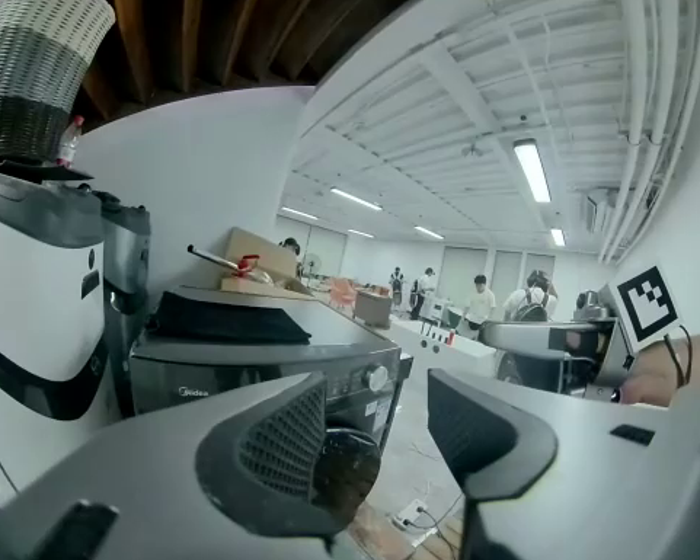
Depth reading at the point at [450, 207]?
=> The depth at the point at [450, 207] is 3.96 m.
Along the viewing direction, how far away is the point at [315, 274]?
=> Along the camera's viewing axis, the point at [315, 274] is 5.84 m out.
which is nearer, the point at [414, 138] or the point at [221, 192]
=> In the depth comparison of the point at [414, 138] and the point at [221, 192], the closer one is the point at [221, 192].
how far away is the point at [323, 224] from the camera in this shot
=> Measured from the camera, the point at [323, 224] is 5.90 m away.
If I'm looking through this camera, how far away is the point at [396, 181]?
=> From the viewpoint of this photo, the point at [396, 181] is 3.46 m away.
